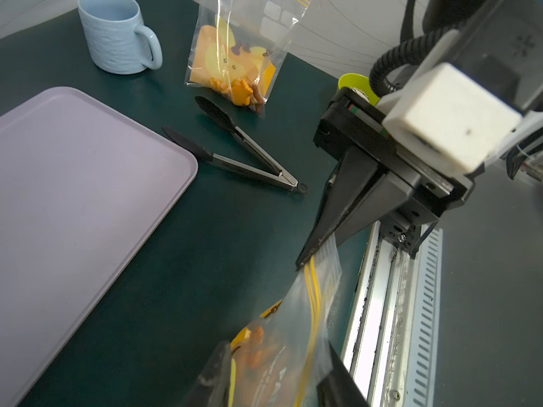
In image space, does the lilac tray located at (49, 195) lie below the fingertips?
no
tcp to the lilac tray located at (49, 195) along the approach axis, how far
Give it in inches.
about 9.5 inches
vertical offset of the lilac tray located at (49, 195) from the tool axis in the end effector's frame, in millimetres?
down by 40 millimetres
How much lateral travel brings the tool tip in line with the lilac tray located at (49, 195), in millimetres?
left by 295 millimetres
